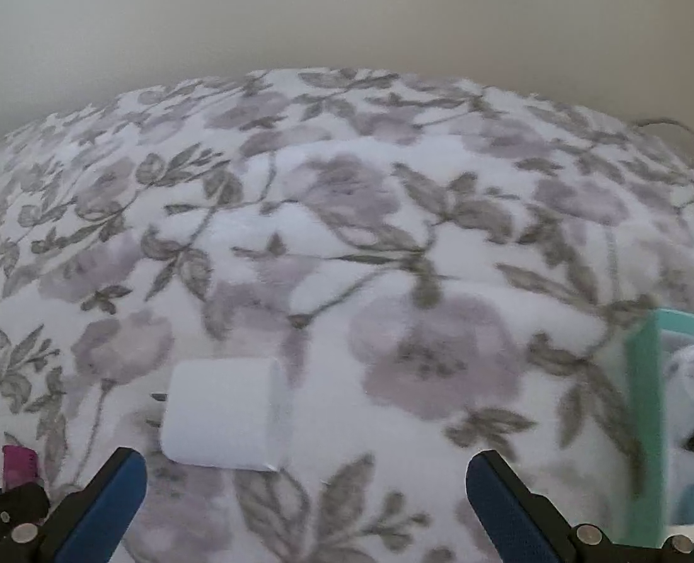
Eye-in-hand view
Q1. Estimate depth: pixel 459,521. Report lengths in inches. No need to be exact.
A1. 5

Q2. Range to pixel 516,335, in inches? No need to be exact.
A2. 6

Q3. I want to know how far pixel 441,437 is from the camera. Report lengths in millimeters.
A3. 140

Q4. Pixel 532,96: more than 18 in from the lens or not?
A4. No

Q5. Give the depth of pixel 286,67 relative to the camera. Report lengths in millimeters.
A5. 377

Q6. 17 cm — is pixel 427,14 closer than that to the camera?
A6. No

